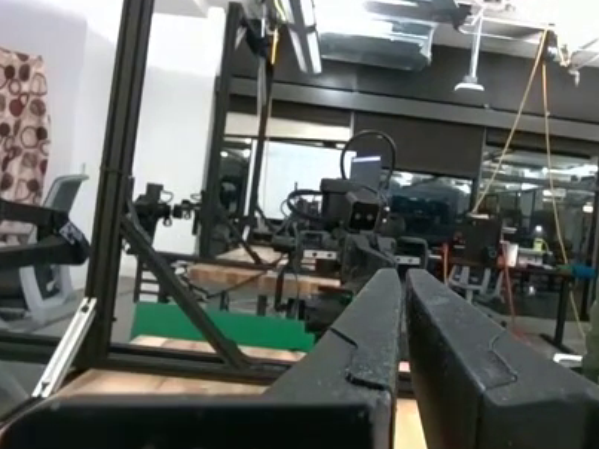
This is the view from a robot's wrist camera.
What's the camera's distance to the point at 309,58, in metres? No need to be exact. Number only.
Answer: 5.1
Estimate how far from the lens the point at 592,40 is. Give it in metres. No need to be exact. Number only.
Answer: 4.5
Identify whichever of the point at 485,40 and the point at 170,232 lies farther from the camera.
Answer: point at 485,40
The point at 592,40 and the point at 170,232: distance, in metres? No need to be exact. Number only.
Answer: 4.4
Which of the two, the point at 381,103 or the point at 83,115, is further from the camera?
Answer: point at 381,103
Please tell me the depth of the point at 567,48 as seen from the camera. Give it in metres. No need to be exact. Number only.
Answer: 4.6
